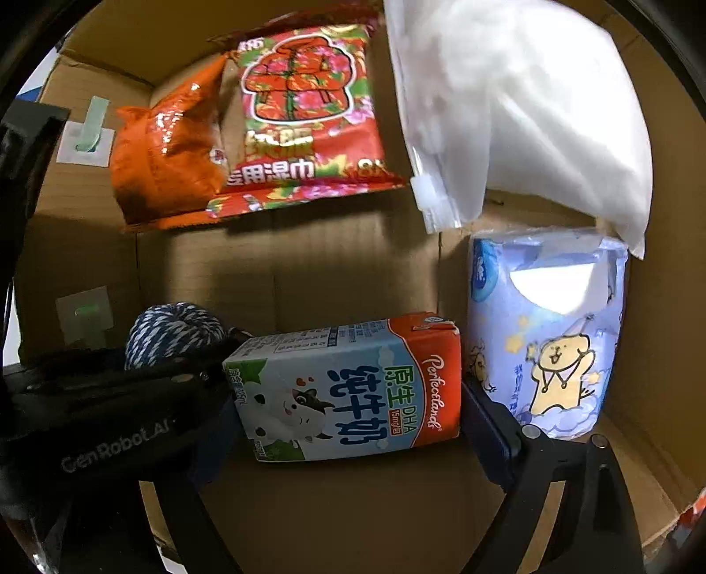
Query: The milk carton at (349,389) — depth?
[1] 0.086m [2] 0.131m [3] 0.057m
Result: 1
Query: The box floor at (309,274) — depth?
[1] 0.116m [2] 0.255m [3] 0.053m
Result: 1
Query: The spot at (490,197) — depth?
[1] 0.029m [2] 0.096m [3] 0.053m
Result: 2
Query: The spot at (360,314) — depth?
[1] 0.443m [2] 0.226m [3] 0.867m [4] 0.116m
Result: 4
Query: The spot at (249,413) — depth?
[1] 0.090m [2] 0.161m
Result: 1
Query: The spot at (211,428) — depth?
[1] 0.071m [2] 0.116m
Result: 1
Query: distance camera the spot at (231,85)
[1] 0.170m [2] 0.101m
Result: 2
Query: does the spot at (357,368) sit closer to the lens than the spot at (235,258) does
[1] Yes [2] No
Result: 1
